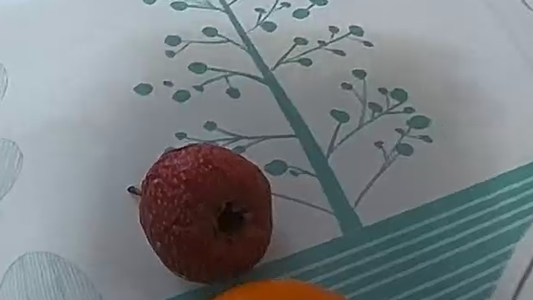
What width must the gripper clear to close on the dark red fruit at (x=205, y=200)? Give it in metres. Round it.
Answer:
Measured across, the dark red fruit at (x=205, y=200) comes to 0.03 metres.
